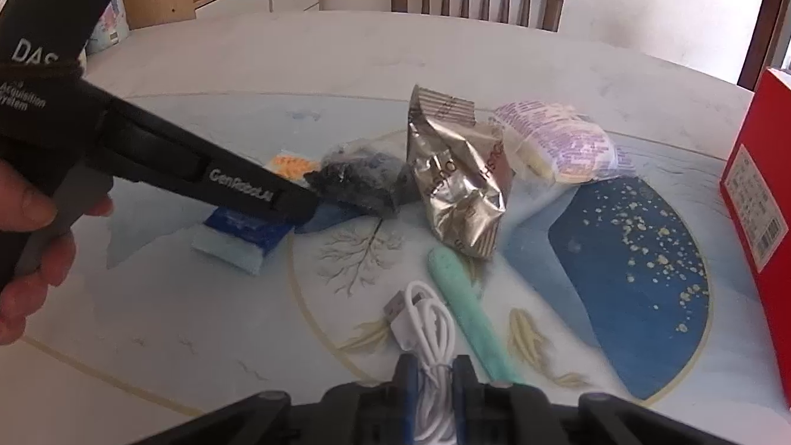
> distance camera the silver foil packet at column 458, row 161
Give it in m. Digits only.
0.219
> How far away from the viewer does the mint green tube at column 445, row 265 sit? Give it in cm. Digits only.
21.5
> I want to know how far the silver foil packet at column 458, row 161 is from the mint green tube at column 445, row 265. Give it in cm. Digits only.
5.3
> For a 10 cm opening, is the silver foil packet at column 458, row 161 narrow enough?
Yes
